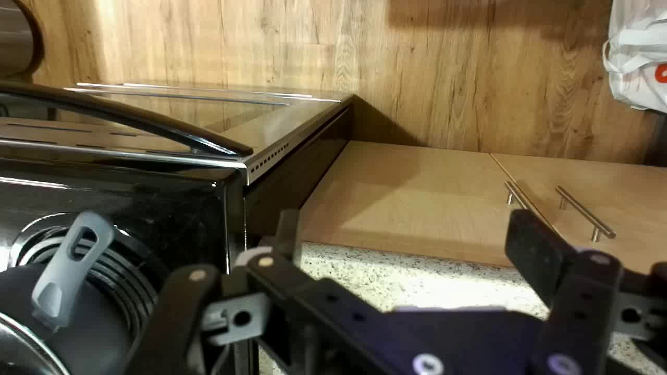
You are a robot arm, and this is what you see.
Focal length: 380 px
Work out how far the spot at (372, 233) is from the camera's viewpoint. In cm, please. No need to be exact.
Depth: 53 cm.
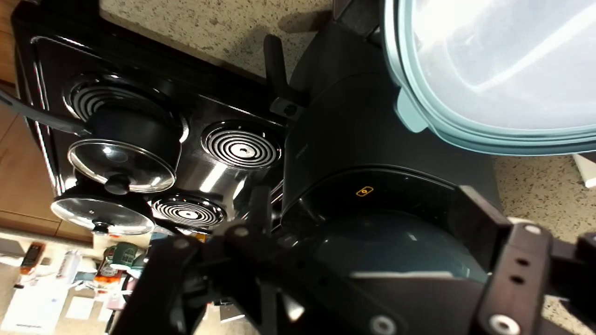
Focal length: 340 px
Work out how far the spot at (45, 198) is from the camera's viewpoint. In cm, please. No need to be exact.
Depth: 169 cm.
